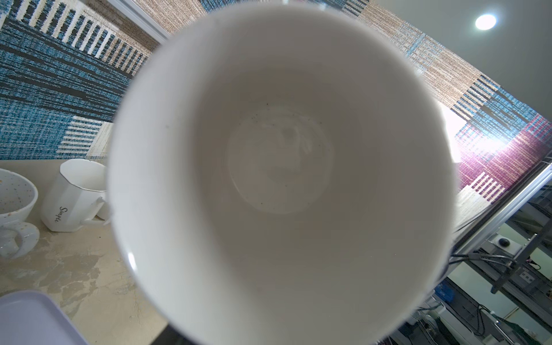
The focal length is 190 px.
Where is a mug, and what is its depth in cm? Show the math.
Position in the image: (73, 201)
Edge pixels: (70, 159), (76, 230)
Size in the image = √((76 − 70)² + (230 − 159)²) = 71 px
Actual size ≈ 12.4 cm
Depth = focal length × actual size ÷ size in the image = 190 × 12.4 ÷ 71 = 33.2 cm
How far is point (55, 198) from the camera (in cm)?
31.9
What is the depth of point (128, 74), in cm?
50.6
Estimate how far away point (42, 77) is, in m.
0.378
